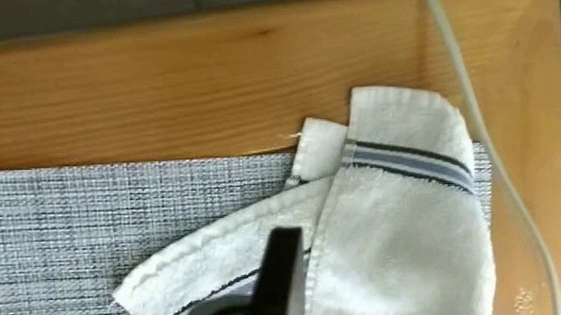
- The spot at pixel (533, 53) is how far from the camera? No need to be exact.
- 0.42 metres.
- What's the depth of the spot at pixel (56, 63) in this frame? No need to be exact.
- 0.39 metres.
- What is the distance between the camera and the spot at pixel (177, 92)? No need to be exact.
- 0.40 metres.
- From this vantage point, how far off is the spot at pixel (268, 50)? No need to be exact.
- 0.40 metres.
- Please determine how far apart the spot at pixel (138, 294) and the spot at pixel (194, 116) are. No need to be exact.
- 0.11 metres.
